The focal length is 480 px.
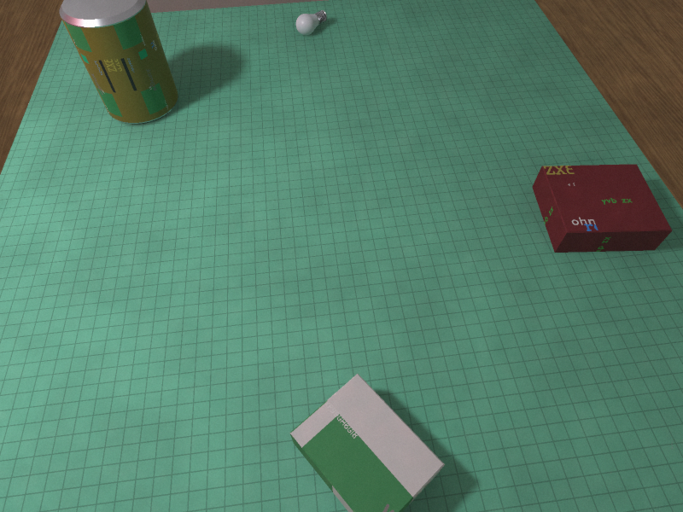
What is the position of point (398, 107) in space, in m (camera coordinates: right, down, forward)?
(0.060, -0.156, 0.504)

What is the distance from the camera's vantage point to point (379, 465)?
276 millimetres

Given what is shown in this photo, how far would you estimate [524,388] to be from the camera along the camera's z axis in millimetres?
329

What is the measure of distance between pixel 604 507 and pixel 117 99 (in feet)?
1.69

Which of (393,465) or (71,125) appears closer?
(393,465)

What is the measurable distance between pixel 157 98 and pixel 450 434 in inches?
16.10

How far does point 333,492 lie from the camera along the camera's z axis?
29.1 centimetres

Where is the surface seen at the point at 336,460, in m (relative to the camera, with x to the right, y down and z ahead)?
(-0.003, 0.119, 0.278)

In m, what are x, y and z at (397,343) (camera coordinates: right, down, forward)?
(0.041, 0.064, 0.349)

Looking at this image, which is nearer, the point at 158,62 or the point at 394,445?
the point at 394,445

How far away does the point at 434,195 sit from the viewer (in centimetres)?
43.2

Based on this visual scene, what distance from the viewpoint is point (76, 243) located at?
404mm

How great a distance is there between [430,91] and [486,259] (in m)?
0.22

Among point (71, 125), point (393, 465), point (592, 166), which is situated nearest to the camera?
point (393, 465)

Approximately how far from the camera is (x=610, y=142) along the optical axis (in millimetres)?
470

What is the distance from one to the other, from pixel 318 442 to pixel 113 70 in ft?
1.23

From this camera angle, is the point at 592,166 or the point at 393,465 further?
the point at 592,166

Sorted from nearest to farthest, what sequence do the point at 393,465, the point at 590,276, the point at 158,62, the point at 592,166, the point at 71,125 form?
the point at 393,465 → the point at 590,276 → the point at 592,166 → the point at 158,62 → the point at 71,125

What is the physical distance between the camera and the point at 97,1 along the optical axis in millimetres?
420

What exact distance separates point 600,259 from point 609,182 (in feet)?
0.22

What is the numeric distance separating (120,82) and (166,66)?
0.05 meters

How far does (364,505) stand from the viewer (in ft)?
0.87

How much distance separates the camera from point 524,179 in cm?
44.3
